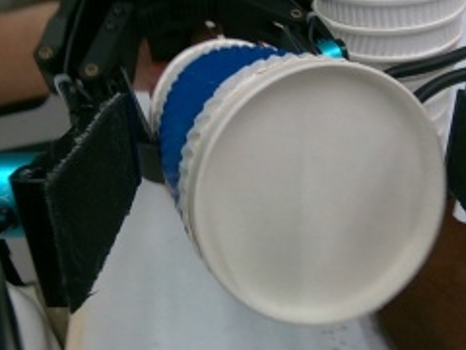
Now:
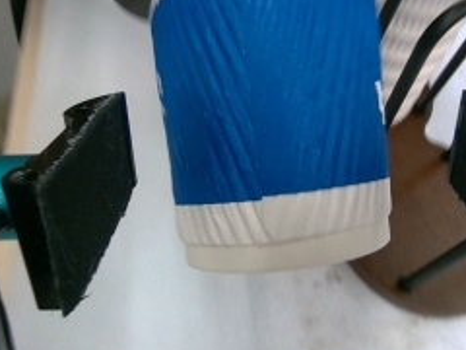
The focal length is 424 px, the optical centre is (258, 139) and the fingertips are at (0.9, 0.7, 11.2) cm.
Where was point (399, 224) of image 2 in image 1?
[449, 314]
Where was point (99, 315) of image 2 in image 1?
out of view
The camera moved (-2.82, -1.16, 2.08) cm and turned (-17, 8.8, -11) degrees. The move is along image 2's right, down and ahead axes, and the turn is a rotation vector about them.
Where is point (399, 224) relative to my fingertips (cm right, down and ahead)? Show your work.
Same point in image 1: (449, 314)
Lens distortion: small
With the camera's turn undone = (449, 314) rotated by (17, -8.8, 11) degrees = (343, 198)
Disparity in x = 343 - 399 = -56 px
Pixels from centre = 343 - 258 = 85 px
Depth = (focal length × move right - pixels from centre × move ahead) / disparity = (424 × (-2.82) - 85 × 2.08) / (-56) = (-1195.68 - 176.8) / (-56) = -1372.48 / (-56) = 24.5 cm
Right of the camera = (x - centre x) × depth / focal length = (399 - 258) × 24.5 / 424 = 8.1 cm
Down from the camera = (y - centre y) × depth / focal length = (224 - 139) × 24.5 / 424 = 4.9 cm
From the fingertips = (right, down, depth) - fingertips = (8.1, 4.9, 24.5) - (0.9, 0.7, 11.2) = (7.2, 4.2, 13.3) cm
Is that point where the fingertips would close? no
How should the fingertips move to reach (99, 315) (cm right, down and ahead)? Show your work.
Same point in image 1: out of view, so can't triangulate
Depth by eye ≈ 20.1 cm
Right of the camera = (x - centre x) × depth / focal length = (99 - 258) × 20.1 / 424 = -7.5 cm
Down from the camera = (y - centre y) × depth / focal length = (315 - 139) × 20.1 / 424 = 8.3 cm
From the fingertips = (right, down, depth) - fingertips = (-7.5, 8.3, 20.1) - (0.9, 0.7, 11.2) = (-8.4, 7.6, 8.9) cm
Is that point where the fingertips would close? no
